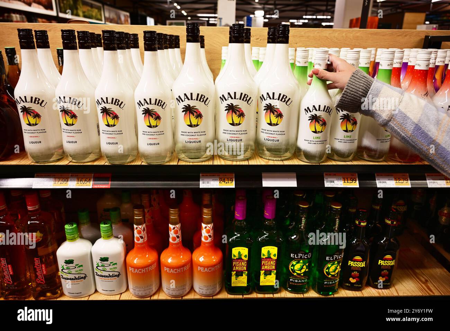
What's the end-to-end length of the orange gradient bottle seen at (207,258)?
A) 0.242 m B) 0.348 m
A) 0.242 m
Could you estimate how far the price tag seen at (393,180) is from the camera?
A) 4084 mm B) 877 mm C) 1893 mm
B) 877 mm
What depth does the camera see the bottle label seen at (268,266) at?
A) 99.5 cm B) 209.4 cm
A) 99.5 cm
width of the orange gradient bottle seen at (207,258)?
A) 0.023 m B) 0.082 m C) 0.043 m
B) 0.082 m
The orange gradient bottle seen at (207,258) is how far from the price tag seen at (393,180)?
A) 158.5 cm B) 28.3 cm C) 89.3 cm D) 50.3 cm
D) 50.3 cm
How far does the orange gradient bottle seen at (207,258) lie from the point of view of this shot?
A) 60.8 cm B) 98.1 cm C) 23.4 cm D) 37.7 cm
B) 98.1 cm
